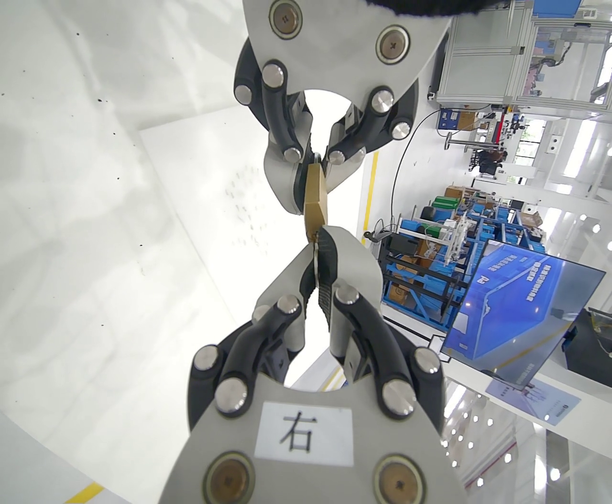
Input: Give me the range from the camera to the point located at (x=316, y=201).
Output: About 0.131 m
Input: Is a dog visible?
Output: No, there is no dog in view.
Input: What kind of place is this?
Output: A bright robotics lab or workshop
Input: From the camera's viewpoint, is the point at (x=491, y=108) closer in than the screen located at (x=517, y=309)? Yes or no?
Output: No
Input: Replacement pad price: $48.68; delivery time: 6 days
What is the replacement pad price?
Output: $48.68
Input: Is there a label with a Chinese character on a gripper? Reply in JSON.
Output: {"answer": "yes"}
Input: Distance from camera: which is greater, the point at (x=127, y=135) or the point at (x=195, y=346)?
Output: The point at (x=195, y=346)
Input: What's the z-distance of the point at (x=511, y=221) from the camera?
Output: About 4.886 m
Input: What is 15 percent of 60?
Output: It is 9
